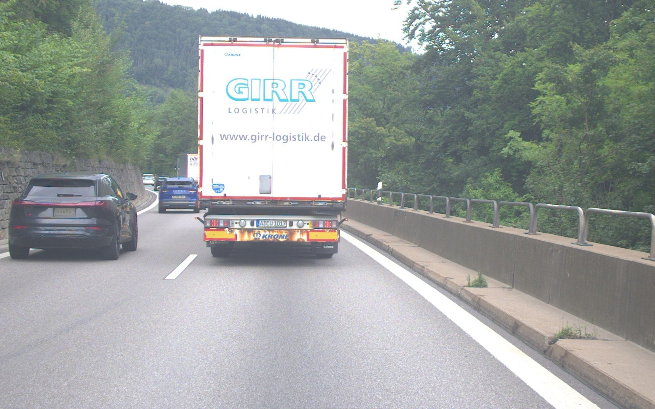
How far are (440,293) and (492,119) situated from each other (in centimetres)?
3804

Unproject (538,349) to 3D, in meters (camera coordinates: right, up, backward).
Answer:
(1.94, -1.35, -10.64)

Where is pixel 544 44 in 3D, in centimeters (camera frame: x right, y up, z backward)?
(1046, 738, -5568)

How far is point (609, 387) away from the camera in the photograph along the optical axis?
837 centimetres

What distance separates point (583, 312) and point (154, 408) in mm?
5647

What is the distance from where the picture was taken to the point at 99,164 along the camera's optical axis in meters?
45.1

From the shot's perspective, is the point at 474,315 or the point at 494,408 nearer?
the point at 494,408

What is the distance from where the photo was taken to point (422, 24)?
207ft

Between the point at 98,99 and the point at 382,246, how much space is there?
67.2 ft

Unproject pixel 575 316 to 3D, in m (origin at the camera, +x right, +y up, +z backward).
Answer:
(2.61, -1.21, -12.19)

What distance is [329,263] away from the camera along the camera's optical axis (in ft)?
70.5

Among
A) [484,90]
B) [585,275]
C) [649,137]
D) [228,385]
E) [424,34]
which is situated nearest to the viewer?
[228,385]

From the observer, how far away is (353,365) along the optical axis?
973cm

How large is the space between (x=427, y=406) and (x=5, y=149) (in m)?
22.2

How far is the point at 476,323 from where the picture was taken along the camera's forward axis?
41.7 feet

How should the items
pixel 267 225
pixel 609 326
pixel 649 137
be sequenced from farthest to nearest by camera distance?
pixel 649 137
pixel 267 225
pixel 609 326

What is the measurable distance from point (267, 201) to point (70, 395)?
36.4ft

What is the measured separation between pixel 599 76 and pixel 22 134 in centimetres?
1595

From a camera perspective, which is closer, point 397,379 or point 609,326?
point 397,379

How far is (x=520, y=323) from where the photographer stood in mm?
11823

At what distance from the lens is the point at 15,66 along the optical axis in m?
28.8

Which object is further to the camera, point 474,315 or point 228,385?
point 474,315

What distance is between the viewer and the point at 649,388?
7.95 metres
